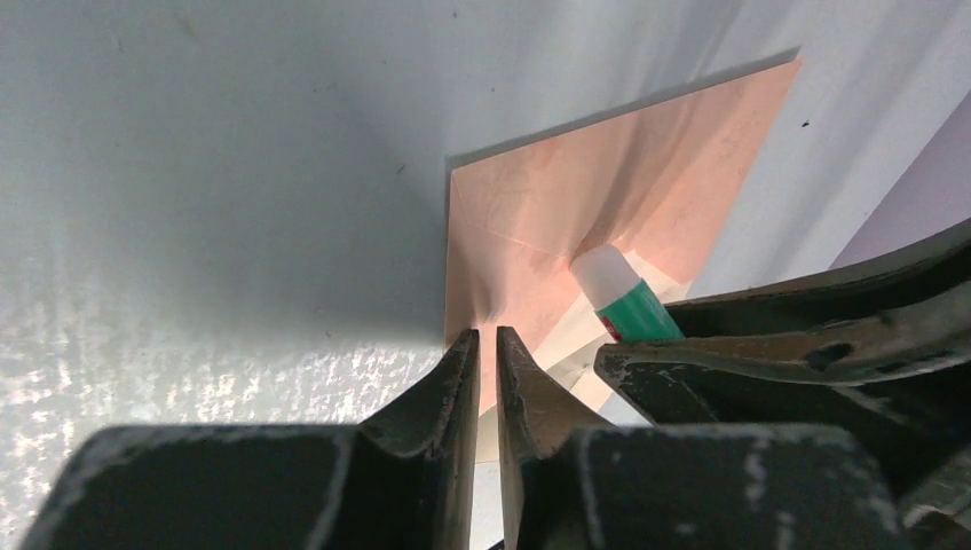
### What's the z-distance of the green-labelled glue stick from the camera?
Approx. 15.5 cm

### I want to know the distance between the gripper fingertips and the envelope at pixel (629, 182).
Approx. 6.8 cm

### lateral offset of the green-labelled glue stick from the gripper fingers?
4.6 cm to the right

